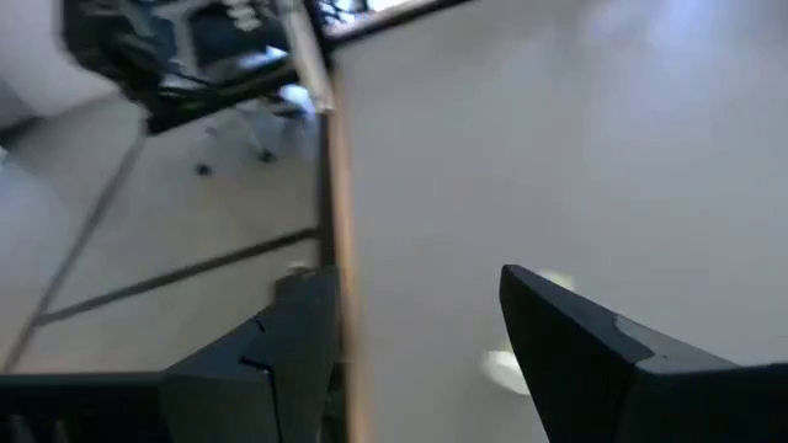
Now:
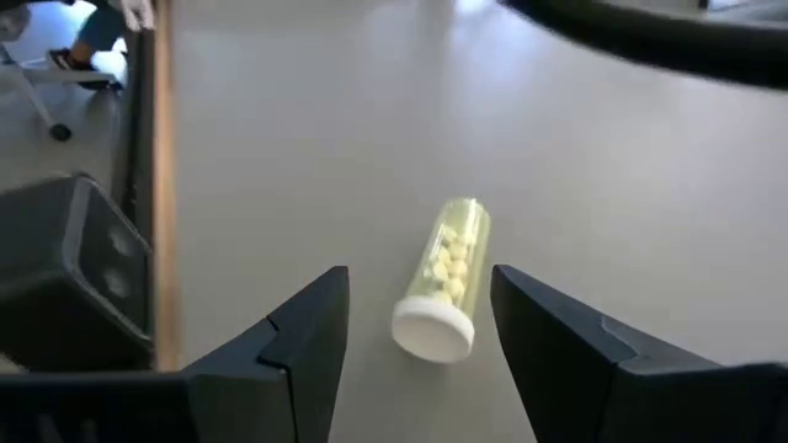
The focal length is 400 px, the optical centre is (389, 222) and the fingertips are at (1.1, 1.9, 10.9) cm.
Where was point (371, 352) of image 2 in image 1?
[472, 388]
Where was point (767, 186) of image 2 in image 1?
out of view
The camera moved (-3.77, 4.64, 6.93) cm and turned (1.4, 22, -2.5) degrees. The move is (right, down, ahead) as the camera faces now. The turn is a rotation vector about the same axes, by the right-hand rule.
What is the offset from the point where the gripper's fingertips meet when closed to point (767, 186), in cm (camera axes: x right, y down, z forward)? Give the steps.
In image 1: out of view, so can't triangulate
Depth ≈ 20.8 cm
Right of the camera ≈ 20.0 cm
Down from the camera ≈ -1.9 cm
Offset = (right, down, depth) - fingertips = (20.0, -1.9, 20.8) - (1.1, 1.9, 10.9) = (18.9, -3.8, 9.9) cm
Would closing now pinch that exact spot? no
